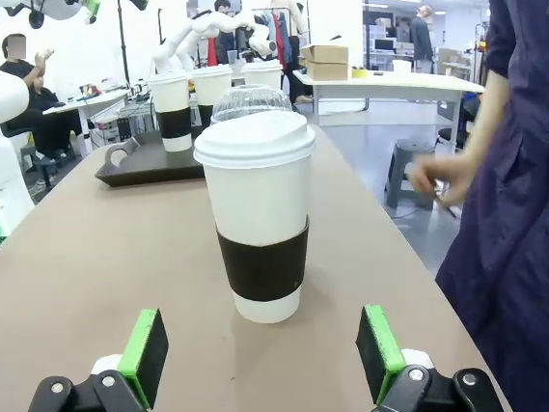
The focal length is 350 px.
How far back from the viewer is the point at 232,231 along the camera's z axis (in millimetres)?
255

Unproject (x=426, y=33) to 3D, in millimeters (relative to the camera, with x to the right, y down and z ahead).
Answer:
(2554, -2899, 4983)

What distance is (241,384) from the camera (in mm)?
241

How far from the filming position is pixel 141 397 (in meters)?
0.093

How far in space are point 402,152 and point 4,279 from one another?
221.5 cm

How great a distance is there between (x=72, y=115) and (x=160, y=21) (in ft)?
3.758

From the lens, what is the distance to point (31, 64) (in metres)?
2.338

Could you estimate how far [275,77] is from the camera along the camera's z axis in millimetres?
712

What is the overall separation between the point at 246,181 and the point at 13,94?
0.778 m

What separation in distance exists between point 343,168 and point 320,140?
0.177 meters

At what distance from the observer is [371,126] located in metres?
4.116

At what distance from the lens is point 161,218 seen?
1.581 ft

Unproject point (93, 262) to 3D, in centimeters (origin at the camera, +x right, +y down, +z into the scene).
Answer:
(-22.4, 6.9, 38.8)

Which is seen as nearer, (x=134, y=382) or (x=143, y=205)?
(x=134, y=382)

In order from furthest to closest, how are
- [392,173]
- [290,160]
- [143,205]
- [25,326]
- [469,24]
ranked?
1. [469,24]
2. [392,173]
3. [143,205]
4. [25,326]
5. [290,160]

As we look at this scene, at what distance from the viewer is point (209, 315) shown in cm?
30.8

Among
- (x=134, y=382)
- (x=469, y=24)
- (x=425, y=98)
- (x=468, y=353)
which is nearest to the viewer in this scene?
(x=134, y=382)

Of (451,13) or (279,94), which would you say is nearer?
(279,94)

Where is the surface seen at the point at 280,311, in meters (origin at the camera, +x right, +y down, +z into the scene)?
(0.005, 0.091, 0.294)

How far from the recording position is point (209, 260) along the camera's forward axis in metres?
0.386

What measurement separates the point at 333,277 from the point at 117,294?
0.228 m

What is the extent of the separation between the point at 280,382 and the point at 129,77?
8.902 feet

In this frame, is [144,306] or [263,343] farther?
[144,306]
